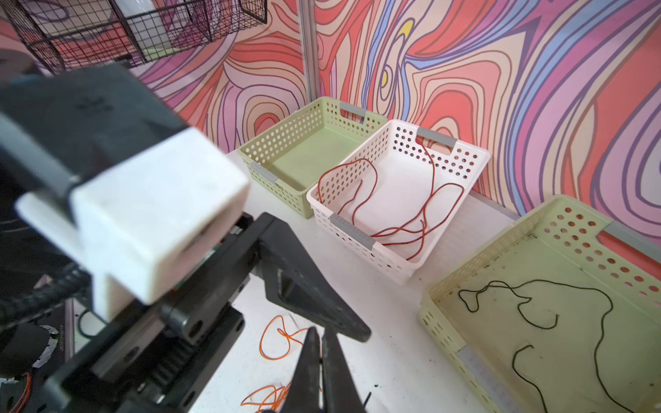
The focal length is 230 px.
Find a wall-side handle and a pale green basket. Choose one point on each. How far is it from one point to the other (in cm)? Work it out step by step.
Wall-side handle: at (428, 134), depth: about 48.7 cm
Pale green basket: at (549, 247), depth: about 38.7 cm
Gap in the image plane: about 25.9 cm
Depth gap = 48.7 - 38.7 = 10.0 cm
Straight-line distance = sqrt(gap in the image plane^2 + depth gap^2) = sqrt(25.9^2 + 10.0^2) = 27.8 cm
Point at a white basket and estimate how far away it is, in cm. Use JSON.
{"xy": [400, 159], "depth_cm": 55.3}
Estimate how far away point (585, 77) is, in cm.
31.7
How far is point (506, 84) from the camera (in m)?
0.39
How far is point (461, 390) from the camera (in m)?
0.28
